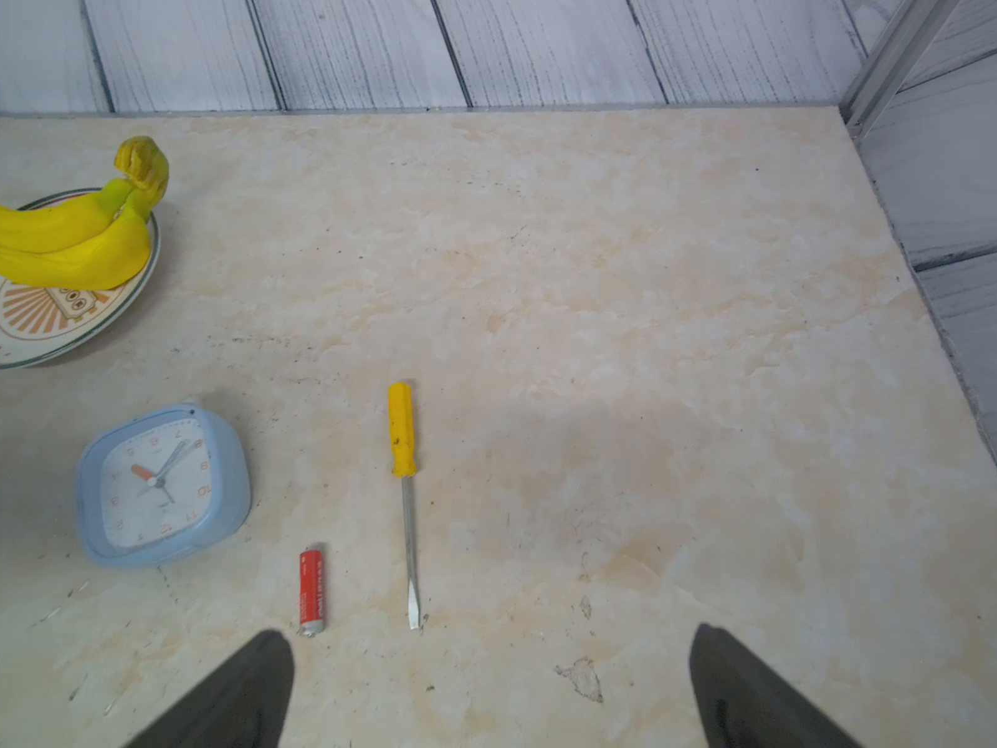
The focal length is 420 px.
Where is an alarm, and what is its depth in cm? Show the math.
Location: (162, 487)
Opposite edges: (136, 418), (182, 556)
Span in the image = √((182 - 136)² + (556 - 418)²) = 145 px
True span ≈ 9.5 cm
Depth = focal length · true span / span in the image = 420 · 9.5 / 145 = 27.5 cm
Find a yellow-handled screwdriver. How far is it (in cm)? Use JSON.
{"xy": [404, 431], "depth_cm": 30.1}
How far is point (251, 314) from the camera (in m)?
0.370
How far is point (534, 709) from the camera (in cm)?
24.4
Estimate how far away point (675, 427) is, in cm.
31.0
